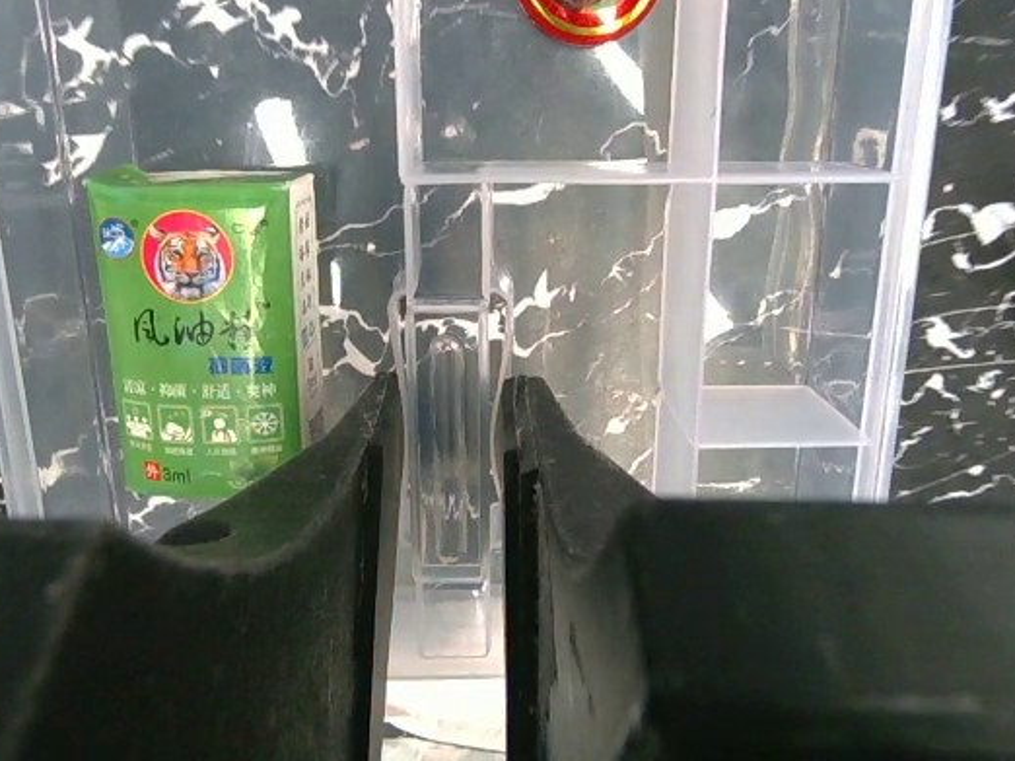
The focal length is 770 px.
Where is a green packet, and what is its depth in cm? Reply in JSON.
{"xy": [209, 253], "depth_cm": 12.3}
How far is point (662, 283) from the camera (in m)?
0.280
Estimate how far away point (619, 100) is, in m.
0.278
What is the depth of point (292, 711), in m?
0.066
